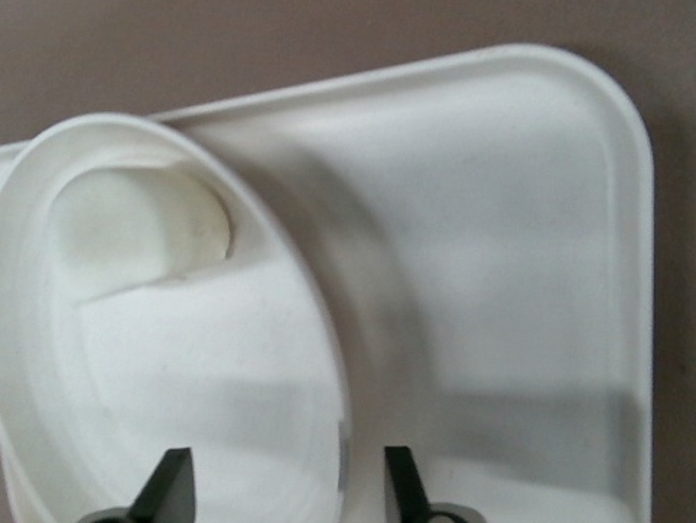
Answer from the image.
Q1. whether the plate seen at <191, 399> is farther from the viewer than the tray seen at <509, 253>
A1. yes

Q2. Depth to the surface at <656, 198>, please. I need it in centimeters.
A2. 14.4 cm

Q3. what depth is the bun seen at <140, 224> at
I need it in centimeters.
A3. 17.6 cm

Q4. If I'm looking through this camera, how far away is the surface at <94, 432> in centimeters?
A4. 27.2 cm

